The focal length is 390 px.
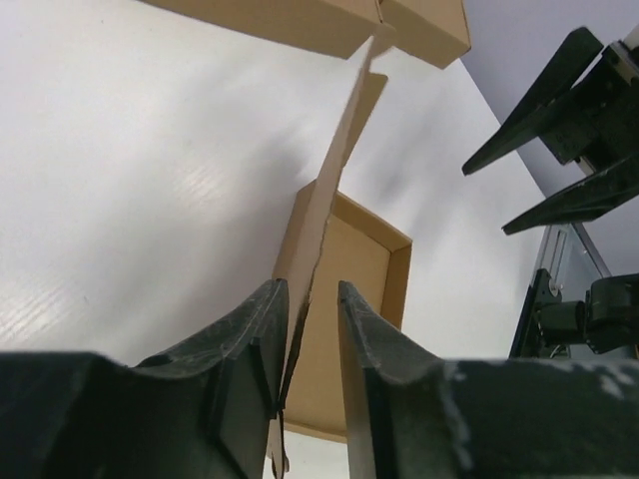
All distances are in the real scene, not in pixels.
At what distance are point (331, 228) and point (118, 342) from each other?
213mm

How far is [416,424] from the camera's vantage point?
0.046 meters

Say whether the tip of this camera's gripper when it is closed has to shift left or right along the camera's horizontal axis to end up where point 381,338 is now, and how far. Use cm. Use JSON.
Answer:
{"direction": "right", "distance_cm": 1.8}

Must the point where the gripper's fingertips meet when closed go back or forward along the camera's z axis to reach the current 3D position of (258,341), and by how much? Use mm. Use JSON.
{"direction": "back", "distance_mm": 60}

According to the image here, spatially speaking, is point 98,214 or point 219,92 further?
point 219,92

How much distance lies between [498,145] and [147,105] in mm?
277

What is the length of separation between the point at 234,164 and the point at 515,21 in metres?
0.553

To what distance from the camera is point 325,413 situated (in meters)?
0.336

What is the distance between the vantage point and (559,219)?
300 mm

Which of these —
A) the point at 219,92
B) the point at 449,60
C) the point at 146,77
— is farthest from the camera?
the point at 449,60

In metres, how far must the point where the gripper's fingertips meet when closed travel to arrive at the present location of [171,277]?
0.173

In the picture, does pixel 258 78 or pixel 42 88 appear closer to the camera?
pixel 42 88

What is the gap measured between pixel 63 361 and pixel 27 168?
0.274 m

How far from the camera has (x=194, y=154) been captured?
318 millimetres

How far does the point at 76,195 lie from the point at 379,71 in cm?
39.3

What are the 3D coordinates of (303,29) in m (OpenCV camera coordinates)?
(-0.021, -0.218, 0.396)

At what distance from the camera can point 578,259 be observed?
760 millimetres

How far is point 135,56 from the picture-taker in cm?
30.6

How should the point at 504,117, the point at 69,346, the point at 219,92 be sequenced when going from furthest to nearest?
the point at 504,117, the point at 219,92, the point at 69,346

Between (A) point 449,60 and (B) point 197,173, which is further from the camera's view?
(A) point 449,60

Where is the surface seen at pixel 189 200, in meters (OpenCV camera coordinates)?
(-0.106, -0.034, 0.307)

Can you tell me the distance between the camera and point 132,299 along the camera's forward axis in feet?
0.871

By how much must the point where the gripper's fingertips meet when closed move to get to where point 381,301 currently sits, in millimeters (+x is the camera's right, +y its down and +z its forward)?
(66, 45, 261)

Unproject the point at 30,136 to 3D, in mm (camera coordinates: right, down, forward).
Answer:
(-190, -69, 250)

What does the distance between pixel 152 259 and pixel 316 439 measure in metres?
0.198

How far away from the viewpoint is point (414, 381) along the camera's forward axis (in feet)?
0.137

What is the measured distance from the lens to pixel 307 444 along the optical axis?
0.320 meters
